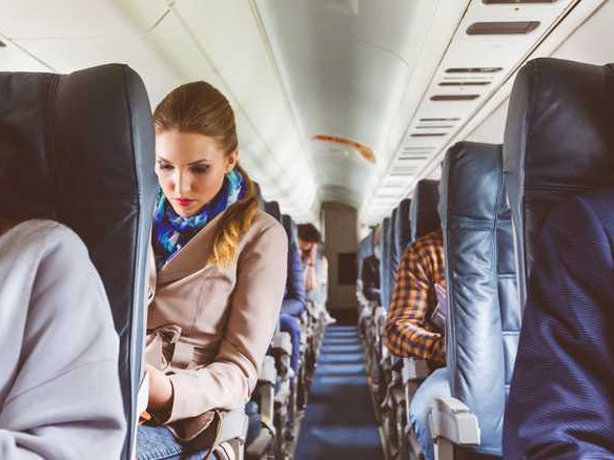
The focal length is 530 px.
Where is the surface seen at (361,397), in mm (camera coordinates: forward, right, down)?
(6375, 656, 2029)

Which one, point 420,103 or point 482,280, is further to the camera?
point 420,103

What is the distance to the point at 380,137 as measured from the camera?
28.0 ft

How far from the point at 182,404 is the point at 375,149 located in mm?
8261

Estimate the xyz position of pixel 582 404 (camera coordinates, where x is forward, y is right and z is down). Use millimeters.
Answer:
(1133, 597, 379)

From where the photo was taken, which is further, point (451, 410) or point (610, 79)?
point (451, 410)

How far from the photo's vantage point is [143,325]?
4.58 ft

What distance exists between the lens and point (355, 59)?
5.78 m

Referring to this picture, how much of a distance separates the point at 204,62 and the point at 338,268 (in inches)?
500

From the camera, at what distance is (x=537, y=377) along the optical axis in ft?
3.88

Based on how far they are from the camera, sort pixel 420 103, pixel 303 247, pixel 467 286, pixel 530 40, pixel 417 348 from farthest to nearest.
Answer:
pixel 303 247 → pixel 420 103 → pixel 530 40 → pixel 417 348 → pixel 467 286

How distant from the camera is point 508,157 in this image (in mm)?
1513

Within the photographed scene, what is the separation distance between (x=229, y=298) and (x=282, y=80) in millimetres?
5176

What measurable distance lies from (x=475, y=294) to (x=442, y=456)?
67cm

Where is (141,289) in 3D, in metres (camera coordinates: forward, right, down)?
(1.39, -0.43, 0.16)

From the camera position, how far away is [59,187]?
137 cm

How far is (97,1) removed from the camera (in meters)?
3.07

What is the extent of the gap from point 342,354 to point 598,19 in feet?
23.9

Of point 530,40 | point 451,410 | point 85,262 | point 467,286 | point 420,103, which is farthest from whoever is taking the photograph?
point 420,103

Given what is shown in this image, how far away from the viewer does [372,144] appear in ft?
30.2

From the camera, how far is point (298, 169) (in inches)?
444

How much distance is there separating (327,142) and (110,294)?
900 centimetres

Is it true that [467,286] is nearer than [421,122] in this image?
Yes
